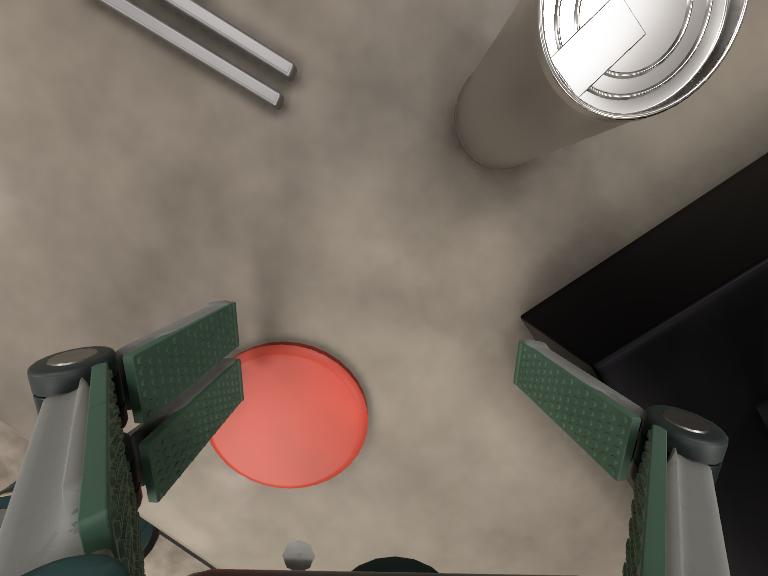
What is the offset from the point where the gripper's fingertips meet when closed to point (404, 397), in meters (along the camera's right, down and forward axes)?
(0.015, 0.037, 0.037)

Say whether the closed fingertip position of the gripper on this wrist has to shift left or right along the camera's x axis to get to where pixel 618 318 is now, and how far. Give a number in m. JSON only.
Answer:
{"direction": "right", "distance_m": 0.112}

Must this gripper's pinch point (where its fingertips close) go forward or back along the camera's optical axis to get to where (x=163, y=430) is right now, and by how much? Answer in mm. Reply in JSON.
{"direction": "back", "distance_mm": 57}

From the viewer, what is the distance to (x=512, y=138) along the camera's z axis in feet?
0.42

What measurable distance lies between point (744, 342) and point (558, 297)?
0.08 metres

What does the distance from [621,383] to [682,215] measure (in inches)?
4.72

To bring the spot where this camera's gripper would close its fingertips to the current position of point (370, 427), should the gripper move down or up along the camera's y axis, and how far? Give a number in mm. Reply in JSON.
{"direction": "down", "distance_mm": 60}

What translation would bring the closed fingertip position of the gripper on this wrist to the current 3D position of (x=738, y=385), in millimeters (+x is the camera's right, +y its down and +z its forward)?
(157, 4, -39)

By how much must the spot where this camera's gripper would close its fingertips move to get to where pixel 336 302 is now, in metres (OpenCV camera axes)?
(-0.030, -0.030, 0.021)

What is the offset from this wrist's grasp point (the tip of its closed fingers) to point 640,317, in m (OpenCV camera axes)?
(0.116, -0.026, -0.037)

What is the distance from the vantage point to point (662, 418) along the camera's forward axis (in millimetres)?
100

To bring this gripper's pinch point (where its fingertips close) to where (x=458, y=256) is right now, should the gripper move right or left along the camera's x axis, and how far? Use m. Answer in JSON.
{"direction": "right", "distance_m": 0.047}

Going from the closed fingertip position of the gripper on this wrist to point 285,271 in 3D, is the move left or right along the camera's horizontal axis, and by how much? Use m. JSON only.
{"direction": "left", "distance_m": 0.061}

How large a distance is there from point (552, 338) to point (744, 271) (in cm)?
7.6

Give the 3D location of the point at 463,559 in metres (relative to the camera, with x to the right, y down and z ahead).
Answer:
(0.064, 0.219, 0.242)

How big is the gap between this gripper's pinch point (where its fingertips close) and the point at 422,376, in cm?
4.9

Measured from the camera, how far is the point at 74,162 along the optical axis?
0.561 ft

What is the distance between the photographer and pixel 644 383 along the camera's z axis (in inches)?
5.16

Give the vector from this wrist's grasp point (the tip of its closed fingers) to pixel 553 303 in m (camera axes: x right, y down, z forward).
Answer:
(0.105, -0.030, 0.012)

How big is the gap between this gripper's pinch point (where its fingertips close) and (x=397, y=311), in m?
0.04
